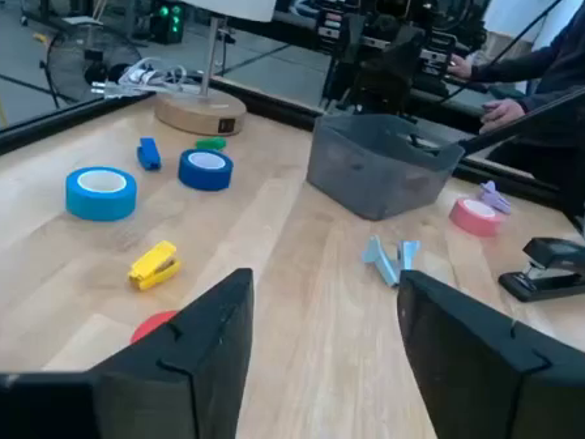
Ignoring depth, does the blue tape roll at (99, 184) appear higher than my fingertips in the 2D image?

Yes.

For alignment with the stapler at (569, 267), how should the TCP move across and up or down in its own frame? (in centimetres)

29.1 cm right; 15.4 cm down.

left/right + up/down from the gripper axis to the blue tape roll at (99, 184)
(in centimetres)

18.4 cm left; 5.9 cm down.

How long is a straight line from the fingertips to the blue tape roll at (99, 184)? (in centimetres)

34.3 cm.

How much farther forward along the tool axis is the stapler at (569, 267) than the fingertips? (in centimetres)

30.1 cm.

